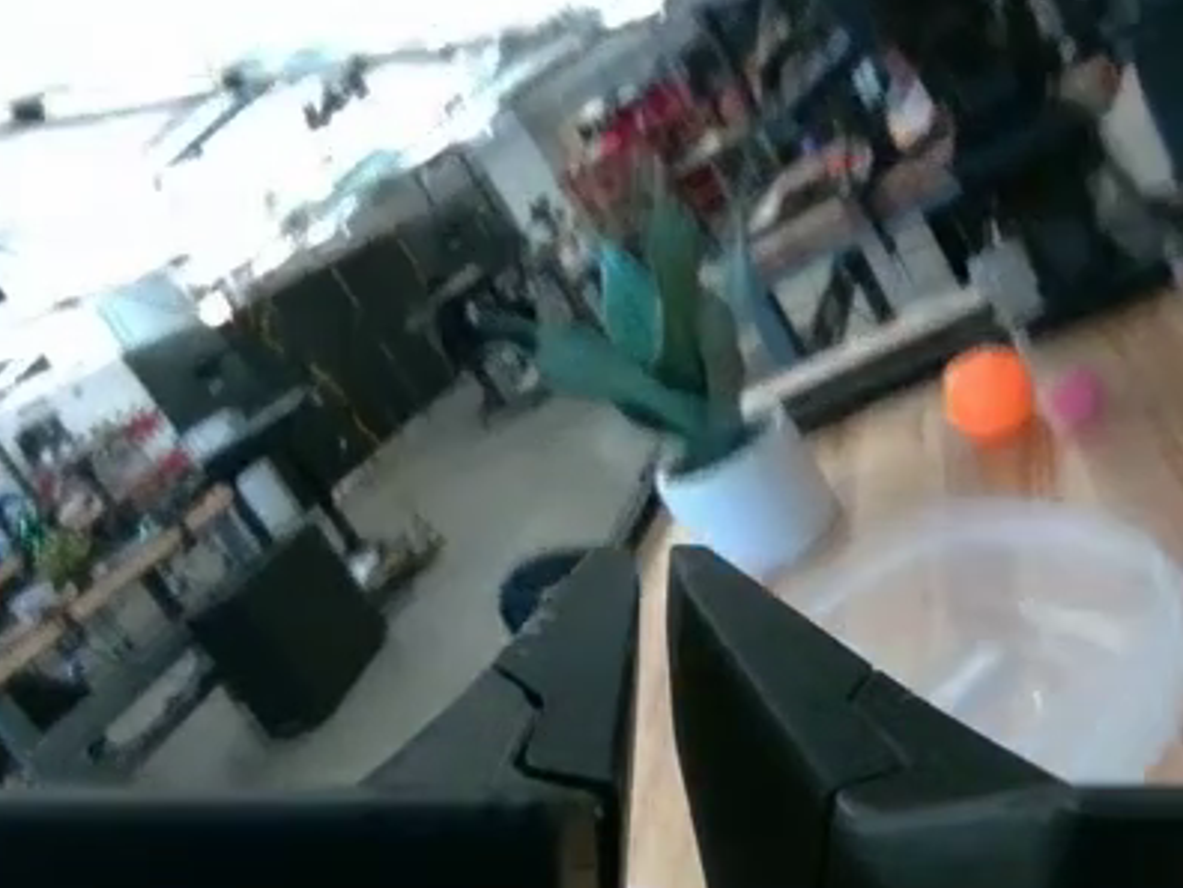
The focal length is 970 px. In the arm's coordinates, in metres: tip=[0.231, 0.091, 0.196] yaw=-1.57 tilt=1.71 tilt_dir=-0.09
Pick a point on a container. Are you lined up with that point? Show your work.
Container: at (1011, 602)
Going straight down, the gripper lands: below the picture
Gap right in the picture: about 0.094 m
Gap up in the picture: about 0.300 m
Picture right, in the arm's axes = (cos(yaw), sin(yaw)) = (cos(-1.57), sin(-1.57)) = (0.001, -1.000)
Picture up, in the arm's axes = (-sin(yaw), cos(yaw)) = (1.000, 0.001)
Move = gap right * picture right + gap up * picture up = 0.094 * (0.001, -1.000) + 0.300 * (1.000, 0.001) = (0.300, -0.094) m
Target = tip + move = (0.231, 0.091) + (0.300, -0.094) = (0.531, -0.003) m
Distance to move = sqrt(0.300^2 + (-0.094)^2) = 0.314 m
Lined up (within 0.02 m)? 0.314 >= 0.02, so no
